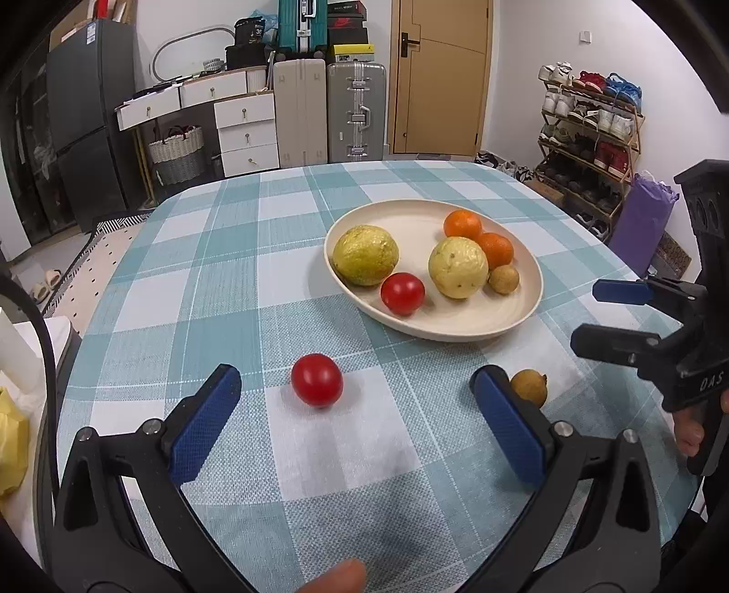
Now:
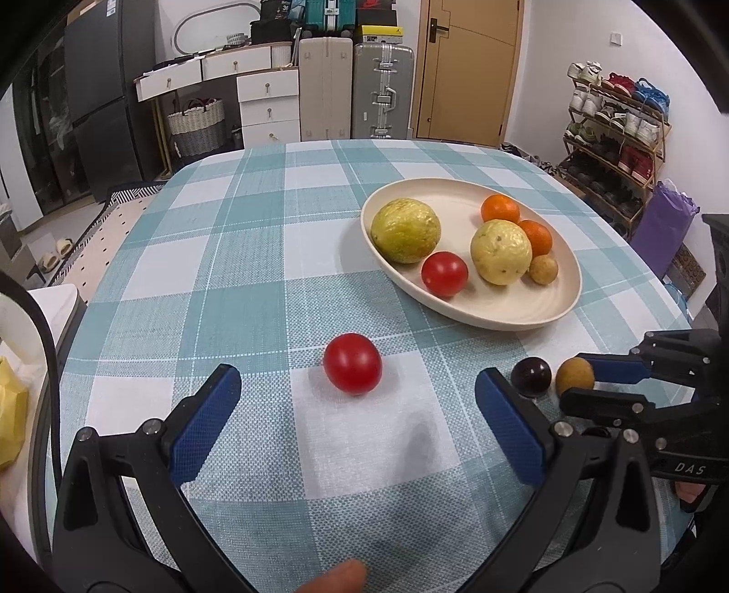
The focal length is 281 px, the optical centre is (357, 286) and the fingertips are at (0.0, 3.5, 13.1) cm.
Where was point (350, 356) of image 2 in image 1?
[314, 374]
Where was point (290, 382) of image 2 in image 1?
[265, 399]
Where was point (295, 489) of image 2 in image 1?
[272, 492]
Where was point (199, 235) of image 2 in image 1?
[181, 268]
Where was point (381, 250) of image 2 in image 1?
[342, 275]
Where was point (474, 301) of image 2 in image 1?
[433, 316]
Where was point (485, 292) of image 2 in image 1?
[445, 306]
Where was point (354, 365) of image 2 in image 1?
[317, 382]
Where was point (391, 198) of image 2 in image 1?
[351, 225]
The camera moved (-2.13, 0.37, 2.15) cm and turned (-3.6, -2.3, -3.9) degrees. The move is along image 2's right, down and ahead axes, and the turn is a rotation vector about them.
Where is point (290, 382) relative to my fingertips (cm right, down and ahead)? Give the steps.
Same point in image 1: (265, 399)
Lens distortion: too large to triangulate
Depth by eye ≈ 17.4 cm
Right of the camera ≈ -4.4 cm
Down from the camera ≈ 6.4 cm
From the fingertips = (right, down, depth) − fingertips = (-4.4, 6.4, 17.4) − (0.0, 3.5, 13.1) = (-4.4, 2.9, 4.3) cm
Between the fingers? no
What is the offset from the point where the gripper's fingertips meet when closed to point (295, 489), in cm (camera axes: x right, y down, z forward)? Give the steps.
Same point in image 1: (272, 492)
Lens distortion: too large to triangulate
Depth by eye ≈ 12.4 cm
Right of the camera ≈ -3.5 cm
Down from the camera ≈ 11.4 cm
From the fingertips = (right, down, depth) − fingertips = (-3.5, 11.4, 12.4) − (0.0, 3.5, 13.1) = (-3.5, 7.9, -0.7) cm
Between the fingers? no
